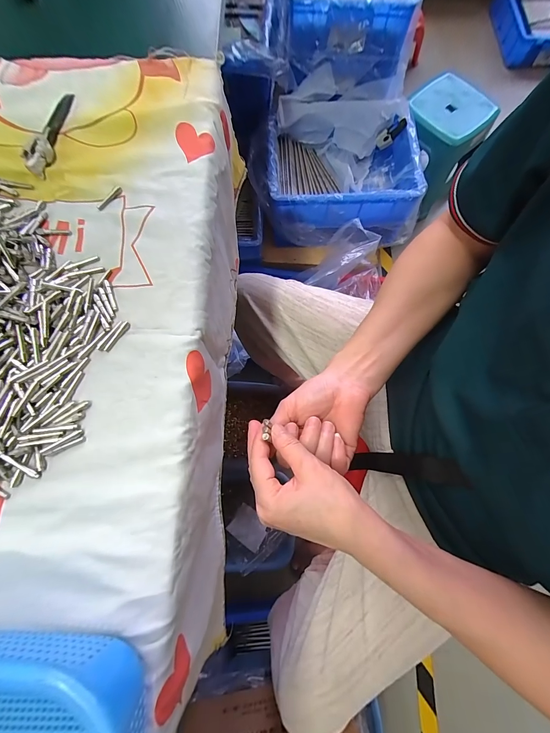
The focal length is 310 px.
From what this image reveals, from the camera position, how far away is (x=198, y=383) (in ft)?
0.83

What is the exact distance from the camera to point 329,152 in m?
0.96

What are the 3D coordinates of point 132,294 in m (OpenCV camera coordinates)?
(-0.122, -0.062, 0.263)

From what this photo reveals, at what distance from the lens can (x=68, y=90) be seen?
32.1cm

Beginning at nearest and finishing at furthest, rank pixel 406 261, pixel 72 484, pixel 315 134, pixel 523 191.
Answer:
pixel 523 191 → pixel 72 484 → pixel 406 261 → pixel 315 134

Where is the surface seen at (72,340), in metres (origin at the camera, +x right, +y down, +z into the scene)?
(-0.163, -0.021, 0.246)

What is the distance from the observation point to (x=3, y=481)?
221mm

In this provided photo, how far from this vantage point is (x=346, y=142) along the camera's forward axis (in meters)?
0.90

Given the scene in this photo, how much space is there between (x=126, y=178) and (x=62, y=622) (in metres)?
0.36

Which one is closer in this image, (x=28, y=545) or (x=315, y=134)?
(x=28, y=545)

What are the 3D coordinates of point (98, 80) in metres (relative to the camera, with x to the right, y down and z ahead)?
(-0.188, -0.304, 0.326)

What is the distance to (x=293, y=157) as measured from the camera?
93.7 centimetres

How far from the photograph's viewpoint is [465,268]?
0.30 m

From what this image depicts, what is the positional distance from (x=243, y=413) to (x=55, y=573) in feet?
2.28

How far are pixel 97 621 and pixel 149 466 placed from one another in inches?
3.90

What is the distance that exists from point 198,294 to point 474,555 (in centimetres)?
34.8

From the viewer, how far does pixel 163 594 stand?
206mm

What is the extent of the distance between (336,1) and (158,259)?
858mm

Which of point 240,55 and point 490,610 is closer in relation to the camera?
point 490,610

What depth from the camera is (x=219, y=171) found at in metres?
0.31

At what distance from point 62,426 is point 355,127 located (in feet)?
3.50

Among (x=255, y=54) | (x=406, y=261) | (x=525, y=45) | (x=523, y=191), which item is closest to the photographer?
(x=523, y=191)

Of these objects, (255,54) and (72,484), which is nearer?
(72,484)
